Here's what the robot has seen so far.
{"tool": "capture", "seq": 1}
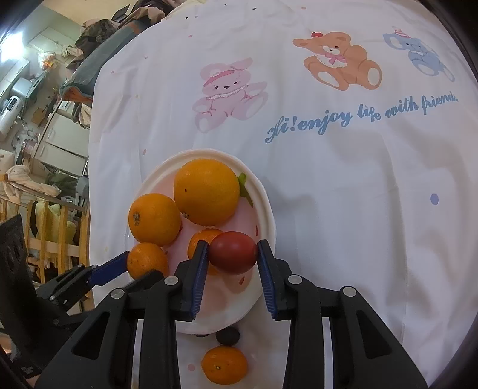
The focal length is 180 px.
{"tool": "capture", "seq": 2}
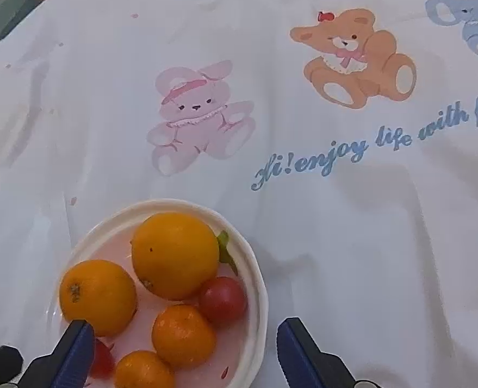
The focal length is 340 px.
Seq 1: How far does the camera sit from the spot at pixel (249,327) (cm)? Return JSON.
{"estimate_cm": 14.1}
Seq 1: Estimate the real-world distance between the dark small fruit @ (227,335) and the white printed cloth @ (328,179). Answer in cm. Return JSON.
{"estimate_cm": 17.1}
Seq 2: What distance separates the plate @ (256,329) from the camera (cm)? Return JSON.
{"estimate_cm": 19.4}
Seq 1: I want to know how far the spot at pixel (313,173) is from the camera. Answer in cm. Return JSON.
{"estimate_cm": 14.6}
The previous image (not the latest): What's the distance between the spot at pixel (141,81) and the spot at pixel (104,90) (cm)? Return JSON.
{"estimate_cm": 10.4}
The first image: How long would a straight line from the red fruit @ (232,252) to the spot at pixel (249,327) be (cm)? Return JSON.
{"estimate_cm": 9.8}
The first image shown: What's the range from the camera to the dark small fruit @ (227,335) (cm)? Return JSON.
{"estimate_cm": 14.3}
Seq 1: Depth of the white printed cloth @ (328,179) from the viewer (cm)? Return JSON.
{"estimate_cm": 13.9}
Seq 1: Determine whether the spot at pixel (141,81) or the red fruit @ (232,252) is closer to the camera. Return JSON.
{"estimate": "red fruit @ (232,252)"}
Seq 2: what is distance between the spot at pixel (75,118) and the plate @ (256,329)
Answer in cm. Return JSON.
{"estimate_cm": 35.5}
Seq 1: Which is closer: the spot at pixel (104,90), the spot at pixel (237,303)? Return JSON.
{"estimate": "spot at pixel (237,303)"}
